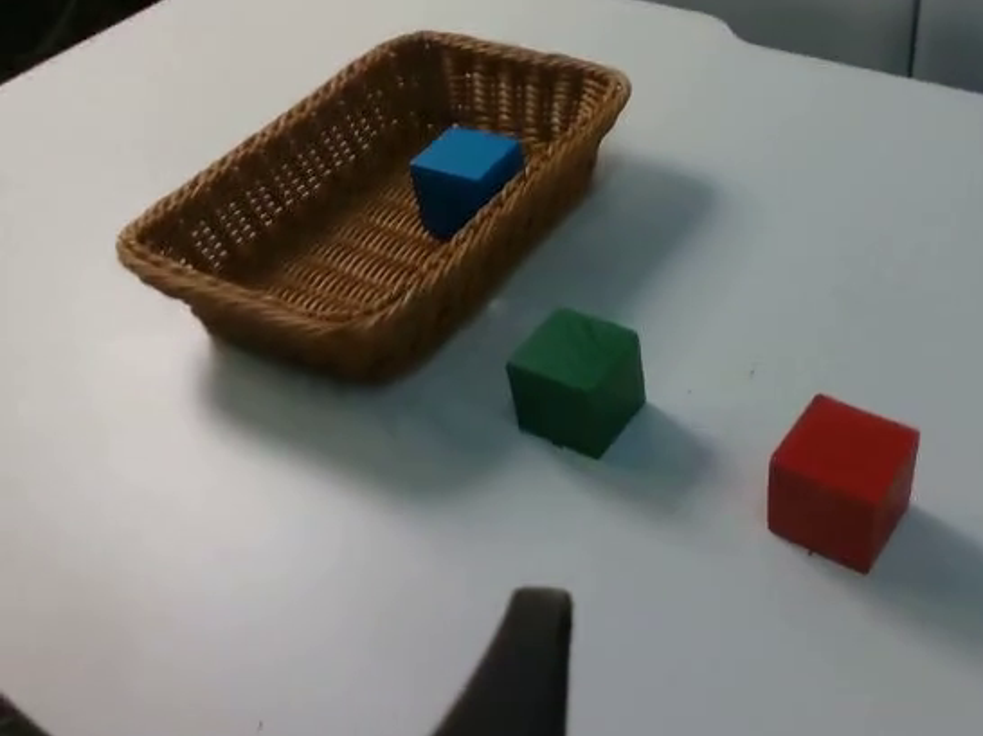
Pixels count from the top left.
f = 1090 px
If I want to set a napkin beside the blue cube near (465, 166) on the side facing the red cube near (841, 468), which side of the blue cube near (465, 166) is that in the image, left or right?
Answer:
right
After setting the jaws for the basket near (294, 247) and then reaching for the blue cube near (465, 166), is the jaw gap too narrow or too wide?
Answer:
too wide
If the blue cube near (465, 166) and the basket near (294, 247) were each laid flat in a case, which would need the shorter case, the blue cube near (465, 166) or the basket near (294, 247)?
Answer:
the blue cube
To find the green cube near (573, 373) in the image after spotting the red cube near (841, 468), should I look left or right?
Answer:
left
